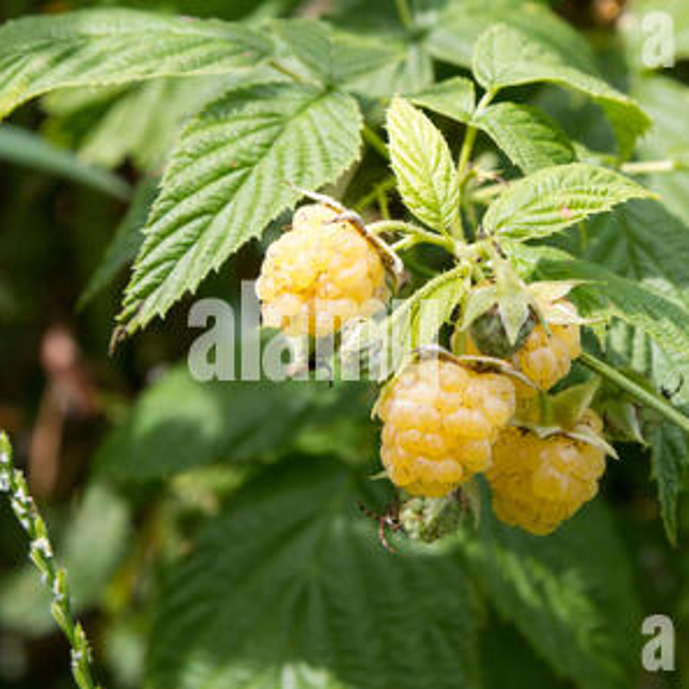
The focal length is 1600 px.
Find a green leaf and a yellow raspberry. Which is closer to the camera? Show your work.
Green leaf: pixel (312, 599), depth ≈ 31.4 cm
Yellow raspberry: pixel (441, 425), depth ≈ 20.6 cm
Depths: 20.6 < 31.4
Closer to the camera: yellow raspberry
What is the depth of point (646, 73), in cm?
33.5
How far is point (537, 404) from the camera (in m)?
0.222
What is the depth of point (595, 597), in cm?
31.5
